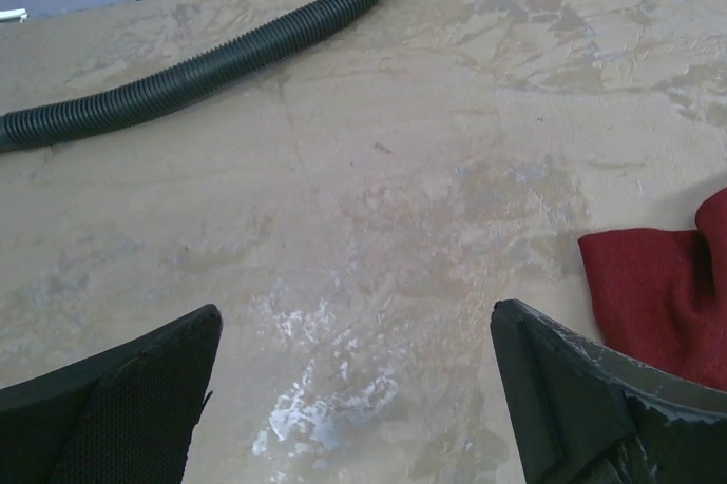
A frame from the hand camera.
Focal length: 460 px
[request] Is the cloth located at (710, 293) left or right of the gripper, and by how much?
[A] left by 16.0 cm
[B] right by 16.0 cm
[reply] [B] right by 16.0 cm
[request] is the black hose located at (82, 117) more right than the gripper fingers
[A] Yes
[B] No
[reply] [B] No
